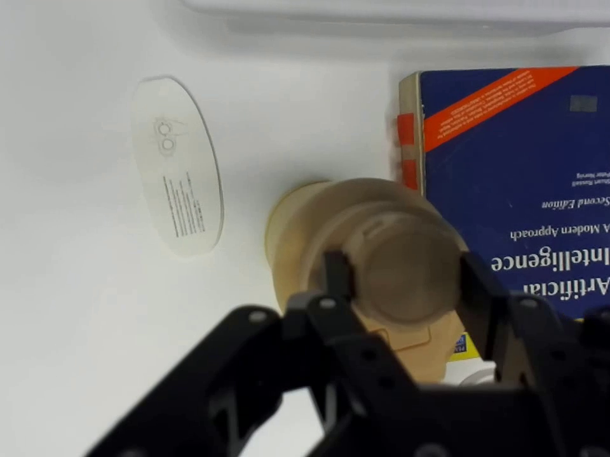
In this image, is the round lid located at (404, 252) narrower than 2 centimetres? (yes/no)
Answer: no
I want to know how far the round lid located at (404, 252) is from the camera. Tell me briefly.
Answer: Estimated at 15.7 centimetres.
